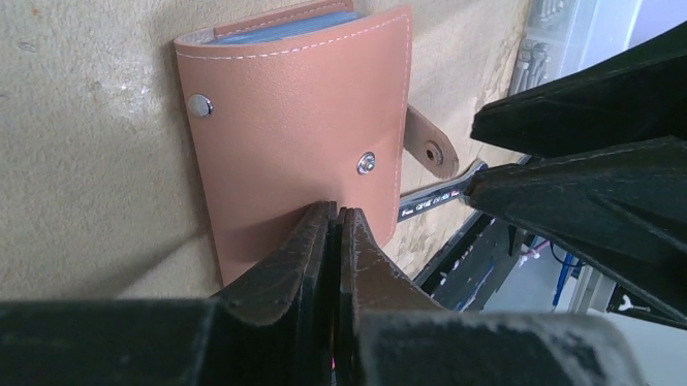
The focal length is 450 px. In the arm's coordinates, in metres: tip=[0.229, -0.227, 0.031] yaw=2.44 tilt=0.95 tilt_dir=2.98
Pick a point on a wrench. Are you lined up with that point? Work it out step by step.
Wrench: pixel (429, 197)
Where the gripper would land, going straight down: (280, 185)
Gap right in the image ≈ 0.116 m
Gap up in the image ≈ -0.058 m
Image right, in the arm's axes = (cos(yaw), sin(yaw)) = (cos(2.44), sin(2.44)) = (-0.764, 0.645)
Image up, in the arm's axes = (-sin(yaw), cos(yaw)) = (-0.645, -0.764)
Move = gap right × image right + gap up × image up = 0.116 × (-0.764, 0.645) + (-0.058) × (-0.645, -0.764) = (-0.051, 0.119) m
Goal = tip + move = (0.229, -0.227) + (-0.051, 0.119) = (0.178, -0.108) m
Distance to move = √((-0.051)² + 0.119²) = 0.129 m
Lined up (within 0.02 m)? 0.129 ≥ 0.02, so no
